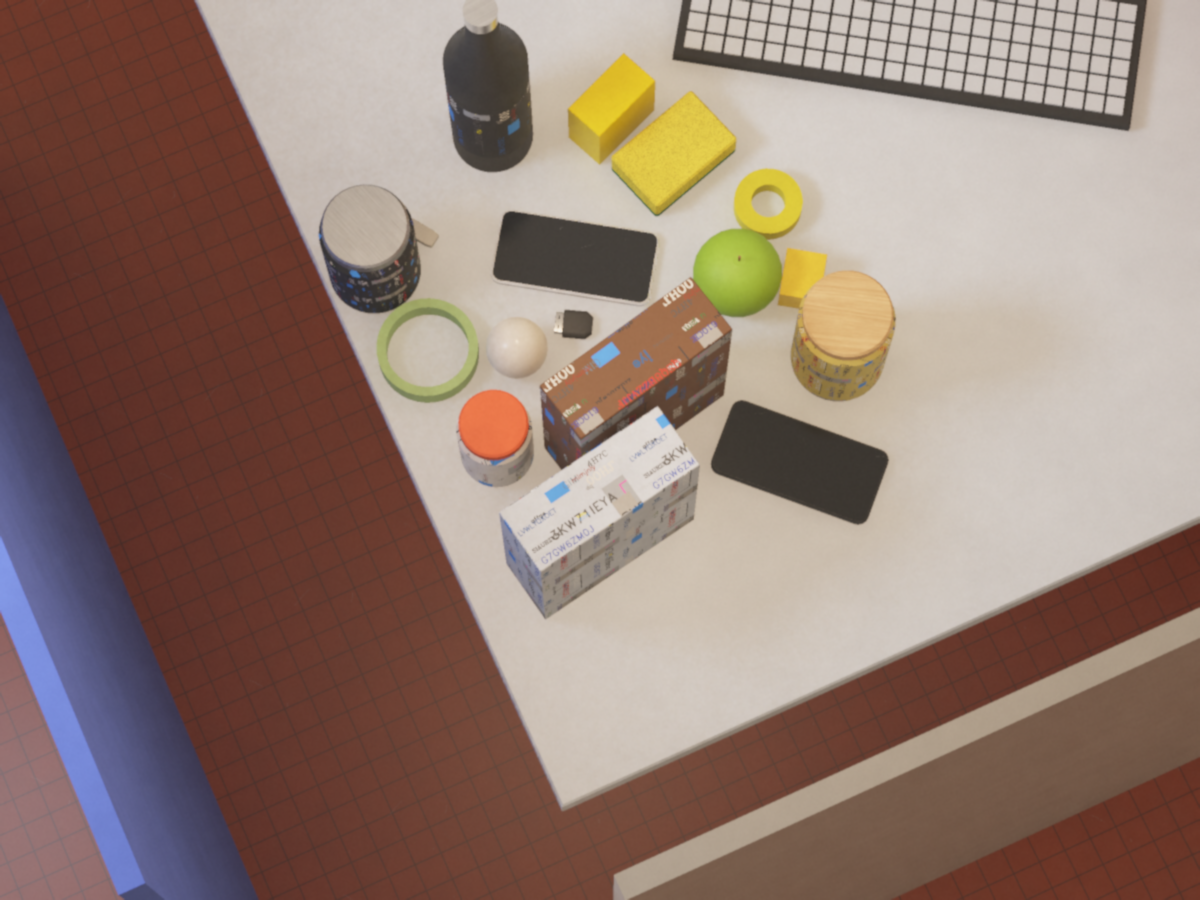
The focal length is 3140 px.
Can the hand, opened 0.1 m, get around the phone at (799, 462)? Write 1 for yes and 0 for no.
1
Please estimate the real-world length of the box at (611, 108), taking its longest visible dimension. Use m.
Tip to tip, the box at (611, 108) measures about 0.10 m.
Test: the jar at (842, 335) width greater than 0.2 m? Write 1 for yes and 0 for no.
0
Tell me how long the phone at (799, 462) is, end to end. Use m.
Measured along its longest side, the phone at (799, 462) is about 0.15 m.
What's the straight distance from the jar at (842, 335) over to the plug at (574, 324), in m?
The vector from the jar at (842, 335) to the plug at (574, 324) has a length of 0.27 m.
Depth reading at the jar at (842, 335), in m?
The camera is separated from the jar at (842, 335) by 2.75 m.
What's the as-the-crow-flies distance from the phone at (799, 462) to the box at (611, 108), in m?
The Euclidean distance from the phone at (799, 462) to the box at (611, 108) measures 0.37 m.
